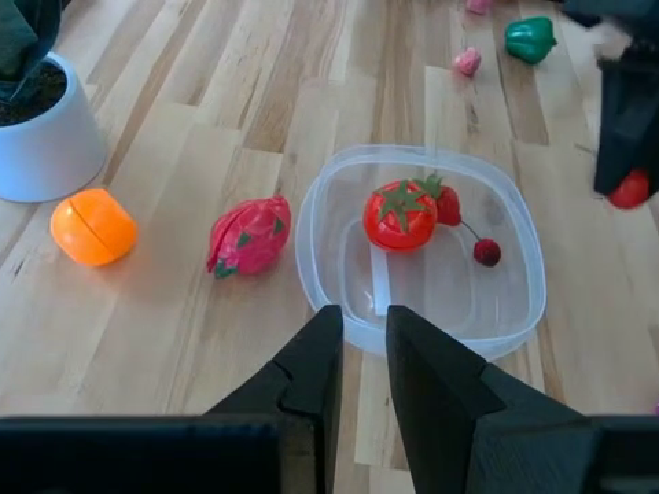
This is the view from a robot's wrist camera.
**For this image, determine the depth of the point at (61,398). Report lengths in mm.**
274 mm

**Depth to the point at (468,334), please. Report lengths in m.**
0.325 m

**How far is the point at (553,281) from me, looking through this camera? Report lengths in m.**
0.358 m

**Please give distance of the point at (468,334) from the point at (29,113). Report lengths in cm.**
35.1 cm

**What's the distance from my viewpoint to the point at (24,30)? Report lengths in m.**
0.261 m

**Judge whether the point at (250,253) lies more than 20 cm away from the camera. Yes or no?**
yes

